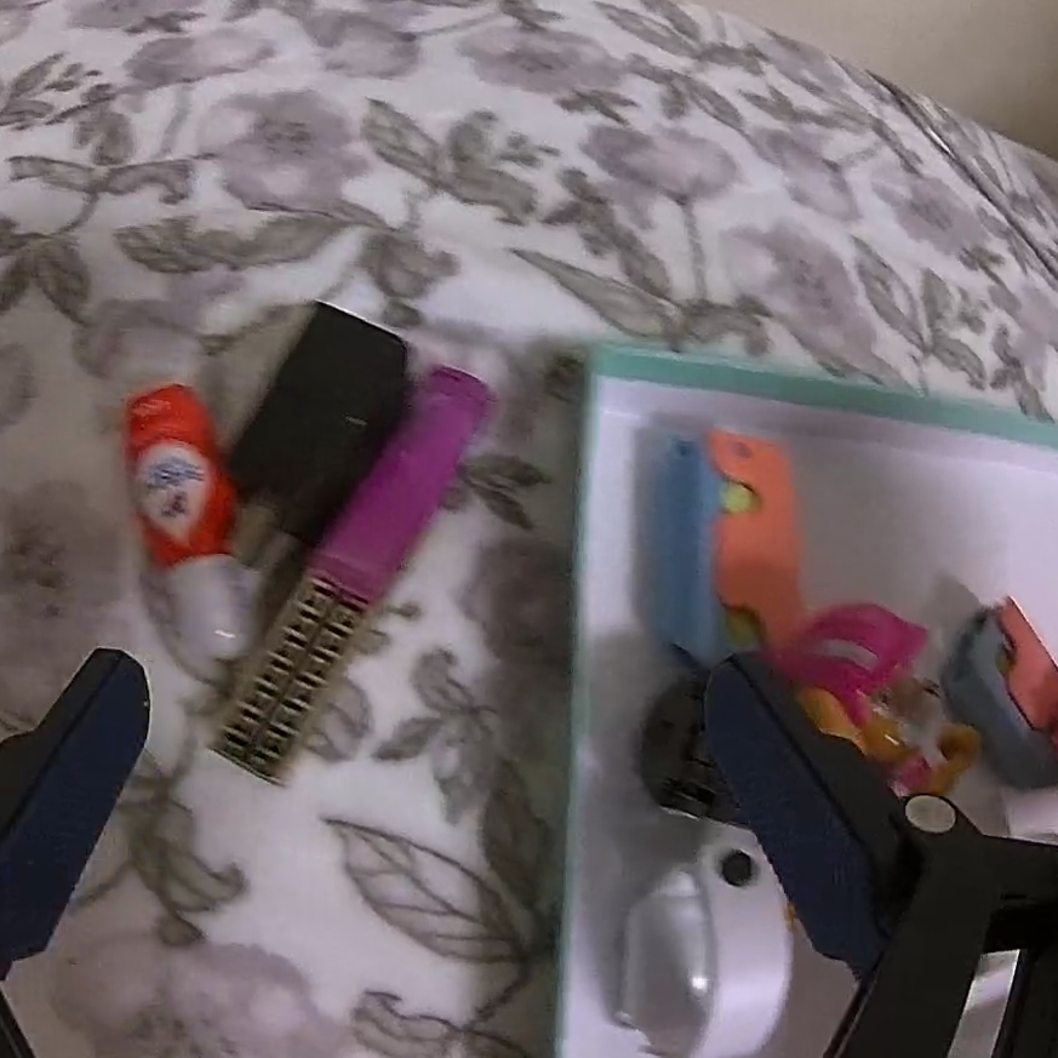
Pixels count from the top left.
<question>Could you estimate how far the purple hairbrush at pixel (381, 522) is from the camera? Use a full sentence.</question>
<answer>The camera sees the purple hairbrush at pixel (381, 522) at a depth of 18.0 centimetres.</answer>
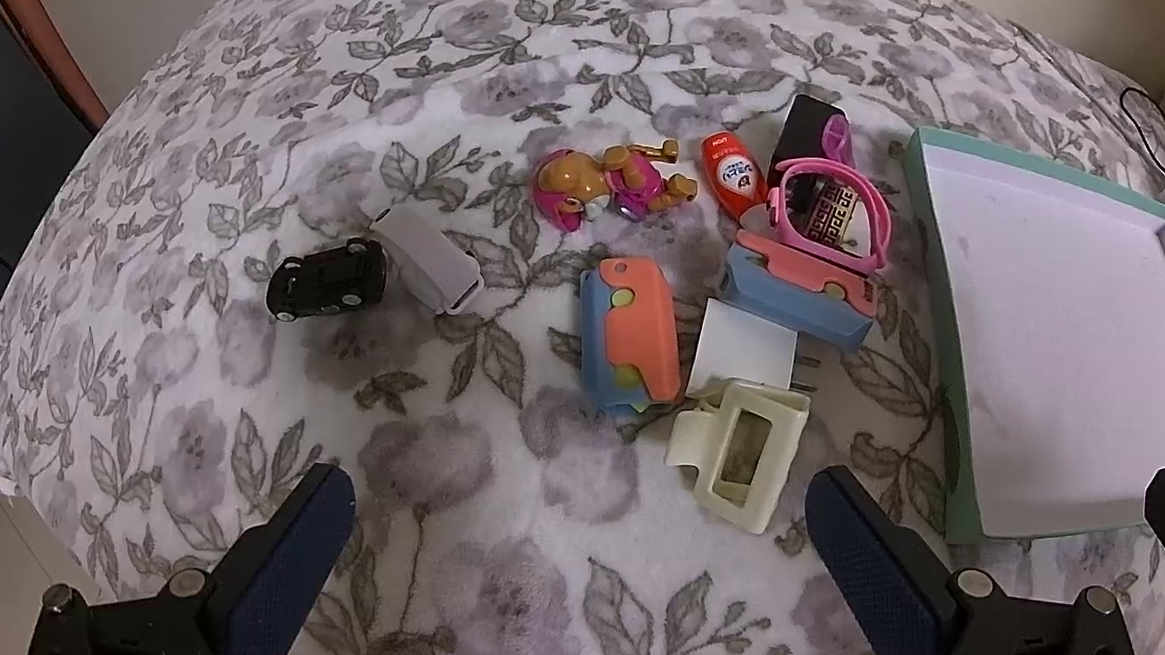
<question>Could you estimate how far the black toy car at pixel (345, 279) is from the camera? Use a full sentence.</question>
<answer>The camera sees the black toy car at pixel (345, 279) at a depth of 25.0 centimetres.</answer>
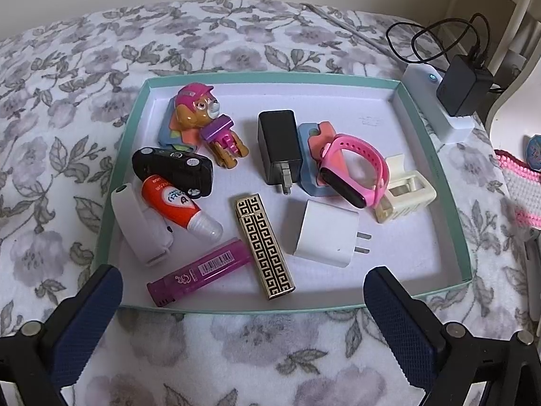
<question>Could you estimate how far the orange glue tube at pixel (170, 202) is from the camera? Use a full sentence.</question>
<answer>The camera sees the orange glue tube at pixel (170, 202) at a depth of 22.0 centimetres.</answer>
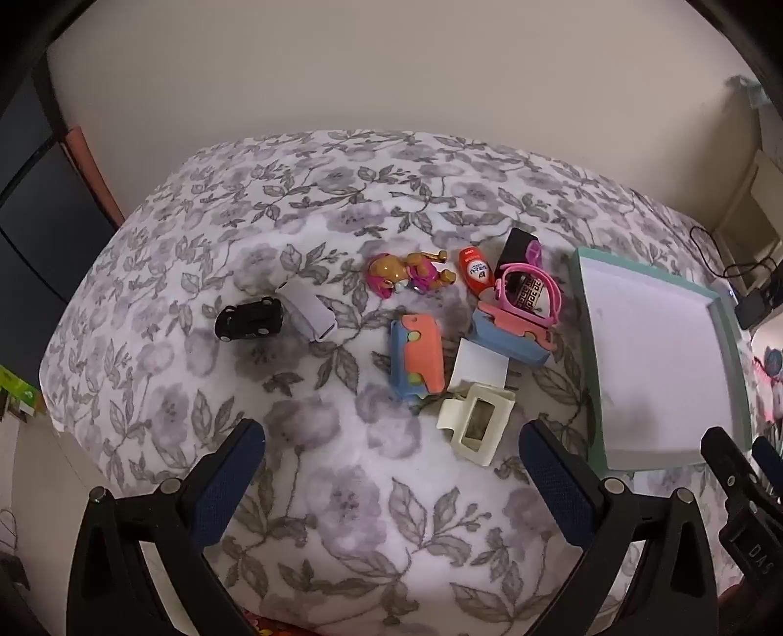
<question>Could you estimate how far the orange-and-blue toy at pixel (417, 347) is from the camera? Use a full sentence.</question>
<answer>The camera sees the orange-and-blue toy at pixel (417, 347) at a depth of 23.8 centimetres.</answer>
